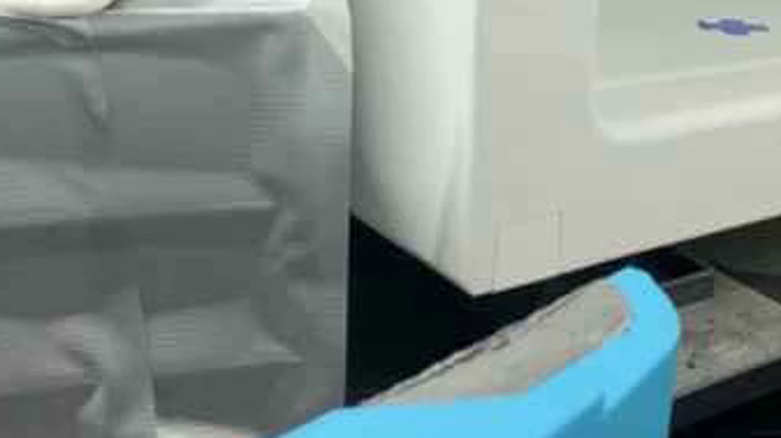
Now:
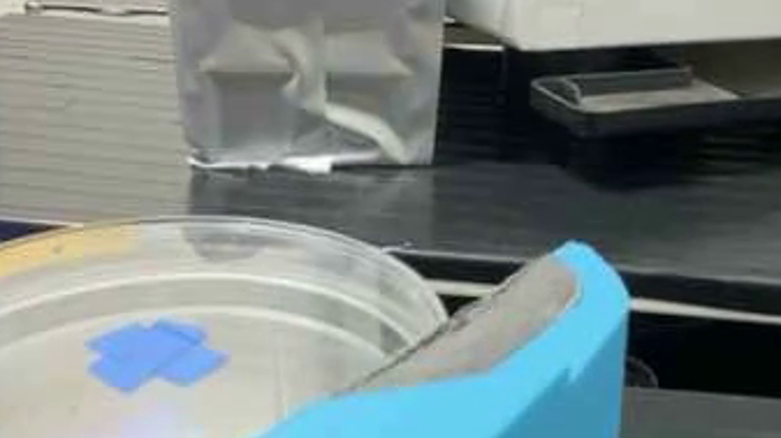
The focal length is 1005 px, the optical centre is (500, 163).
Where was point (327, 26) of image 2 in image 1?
[149, 305]
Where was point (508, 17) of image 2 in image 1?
[449, 244]
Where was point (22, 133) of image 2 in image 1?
out of view
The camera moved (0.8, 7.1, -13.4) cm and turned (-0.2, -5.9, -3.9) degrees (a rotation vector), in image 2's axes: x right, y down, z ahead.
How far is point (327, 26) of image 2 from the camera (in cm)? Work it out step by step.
Match in image 1: (149, 305)
Lens distortion: small
Without the rotation = (149, 305) rotated by (0.2, 5.9, 3.9) degrees = (253, 277)
Disparity in y = 277 - 26 = 251 px
Pixels from centre = 277 - 163 = 114 px
Depth = (focal length * move down - pixels from centre * move ahead) / disparity = (1005 * 7.1 - 114 * (-13.4)) / 251 = (7135.5 - (-1527.6)) / 251 = 8663.1 / 251 = 34.5 cm
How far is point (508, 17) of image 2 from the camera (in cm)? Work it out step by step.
Match in image 1: (449, 244)
Lens distortion: small
Without the rotation = (449, 244) rotated by (0.2, 5.9, 3.9) degrees = (547, 240)
Disparity in y = 240 - 17 = 223 px
Pixels from centre = 240 - 163 = 77 px
Depth = (focal length * move down - pixels from centre * move ahead) / disparity = (1005 * 7.1 - 77 * (-13.4)) / 223 = (7135.5 - (-1031.8)) / 223 = 8167.3 / 223 = 36.6 cm
